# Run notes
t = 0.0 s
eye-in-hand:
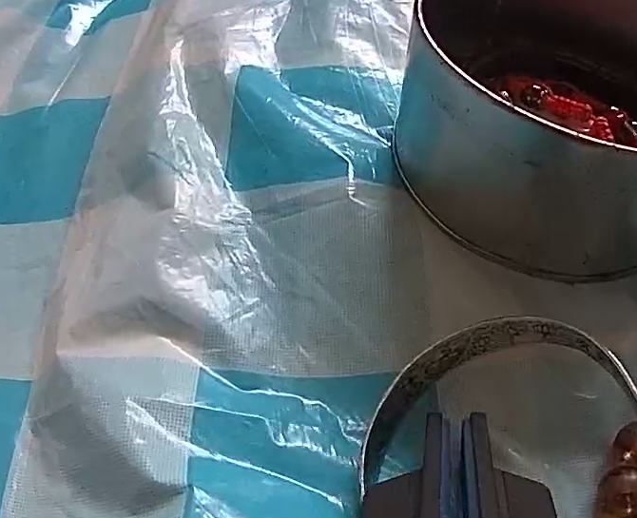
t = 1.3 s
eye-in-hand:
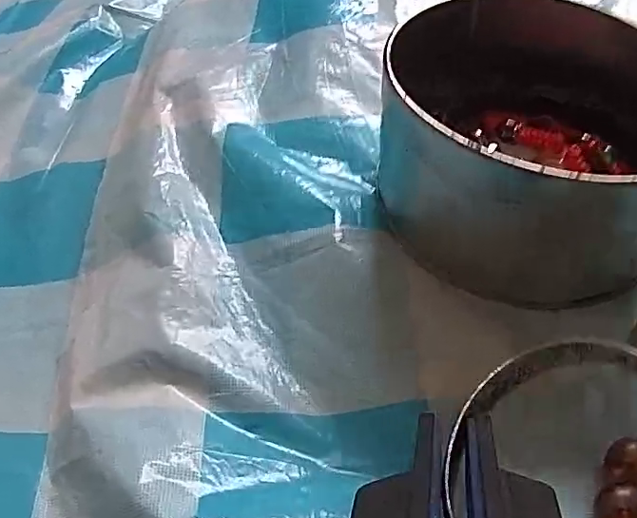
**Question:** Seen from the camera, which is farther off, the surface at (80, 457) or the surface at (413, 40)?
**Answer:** the surface at (413, 40)

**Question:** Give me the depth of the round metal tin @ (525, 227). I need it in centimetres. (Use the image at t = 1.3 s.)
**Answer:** 13 centimeters

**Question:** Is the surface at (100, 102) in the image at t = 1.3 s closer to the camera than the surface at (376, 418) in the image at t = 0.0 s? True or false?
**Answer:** false

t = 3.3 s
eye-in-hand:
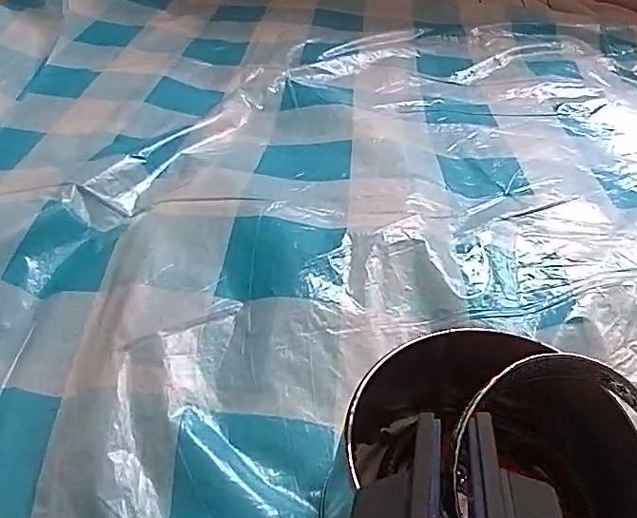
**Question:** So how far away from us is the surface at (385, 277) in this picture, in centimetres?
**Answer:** 26 centimeters

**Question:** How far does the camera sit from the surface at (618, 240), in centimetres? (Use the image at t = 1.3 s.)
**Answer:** 13 centimeters

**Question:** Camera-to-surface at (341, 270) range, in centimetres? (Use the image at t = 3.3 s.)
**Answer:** 26 centimeters

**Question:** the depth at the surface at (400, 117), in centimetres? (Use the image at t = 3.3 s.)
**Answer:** 42 centimeters

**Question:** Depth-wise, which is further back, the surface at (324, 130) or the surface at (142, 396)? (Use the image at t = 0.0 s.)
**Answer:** the surface at (324, 130)

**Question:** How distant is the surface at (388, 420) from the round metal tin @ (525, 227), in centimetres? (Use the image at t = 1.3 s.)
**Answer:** 6 centimeters

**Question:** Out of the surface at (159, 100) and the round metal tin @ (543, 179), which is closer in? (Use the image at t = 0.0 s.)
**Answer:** the round metal tin @ (543, 179)

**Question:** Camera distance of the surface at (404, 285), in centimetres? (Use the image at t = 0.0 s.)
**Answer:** 14 centimeters

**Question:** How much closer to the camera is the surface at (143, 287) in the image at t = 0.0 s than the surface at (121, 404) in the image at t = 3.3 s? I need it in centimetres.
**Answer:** 6 centimeters

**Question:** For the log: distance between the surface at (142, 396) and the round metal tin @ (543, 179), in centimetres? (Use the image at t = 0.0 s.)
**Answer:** 10 centimeters

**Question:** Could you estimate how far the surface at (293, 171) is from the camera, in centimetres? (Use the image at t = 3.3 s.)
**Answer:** 35 centimeters

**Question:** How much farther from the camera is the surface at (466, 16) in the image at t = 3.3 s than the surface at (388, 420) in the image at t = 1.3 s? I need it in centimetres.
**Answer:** 50 centimeters

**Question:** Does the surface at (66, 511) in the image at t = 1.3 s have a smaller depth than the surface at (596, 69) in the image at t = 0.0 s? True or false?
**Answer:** true

